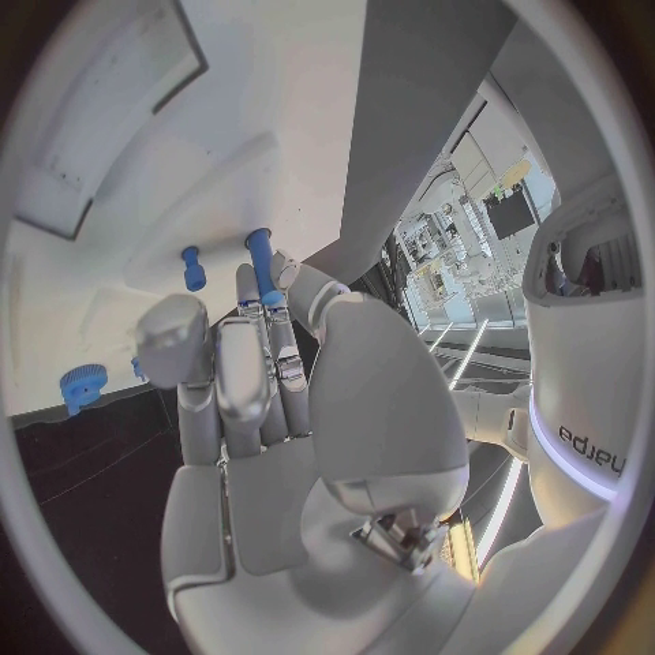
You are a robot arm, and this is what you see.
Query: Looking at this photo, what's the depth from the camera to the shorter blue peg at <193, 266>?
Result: approximately 9.3 centimeters
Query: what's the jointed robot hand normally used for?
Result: it's used for gripping and handling objects.
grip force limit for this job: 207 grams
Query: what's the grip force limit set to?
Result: 207 grams
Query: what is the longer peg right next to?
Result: it's right next to the robot hand's fingertips.
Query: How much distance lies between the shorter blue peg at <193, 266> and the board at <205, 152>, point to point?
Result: approximately 5.6 centimeters
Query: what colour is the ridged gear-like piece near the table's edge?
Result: blue
